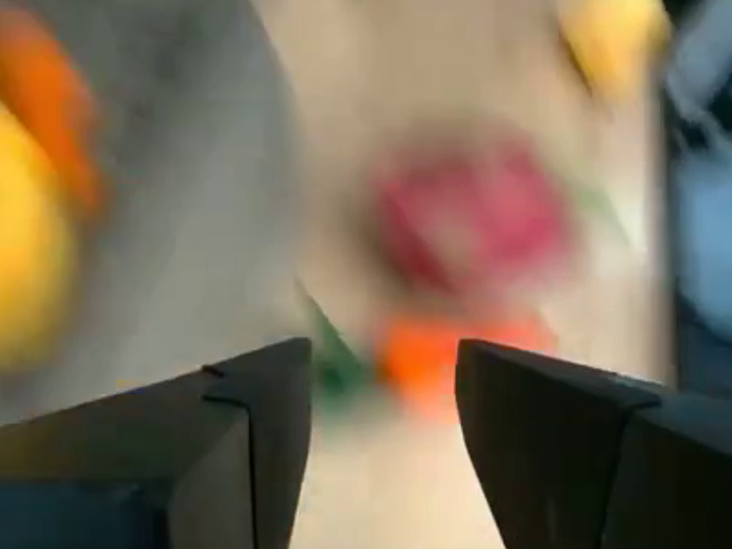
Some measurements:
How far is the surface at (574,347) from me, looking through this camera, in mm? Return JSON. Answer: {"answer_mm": 433}
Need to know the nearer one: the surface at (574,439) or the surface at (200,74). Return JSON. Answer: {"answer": "surface at (574,439)"}
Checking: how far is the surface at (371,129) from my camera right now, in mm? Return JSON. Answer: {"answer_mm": 383}
